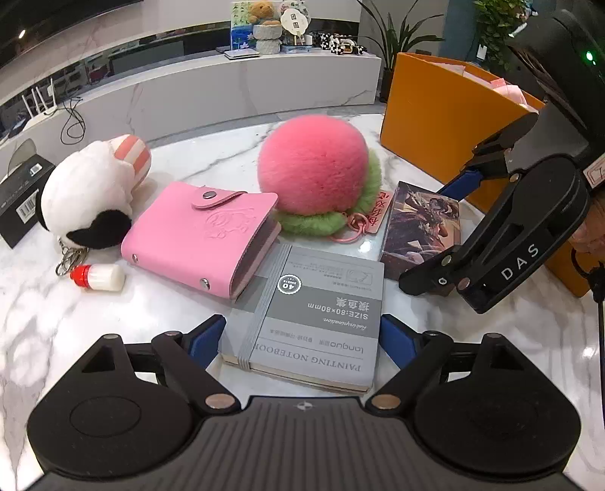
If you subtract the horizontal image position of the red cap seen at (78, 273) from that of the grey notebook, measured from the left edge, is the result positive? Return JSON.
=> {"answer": "yes"}
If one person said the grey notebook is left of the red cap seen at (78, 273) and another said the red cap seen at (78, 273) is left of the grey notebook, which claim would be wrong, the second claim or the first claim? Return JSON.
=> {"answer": "the first claim"}
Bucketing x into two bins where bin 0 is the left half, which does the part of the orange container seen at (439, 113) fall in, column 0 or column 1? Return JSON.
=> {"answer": "column 1"}
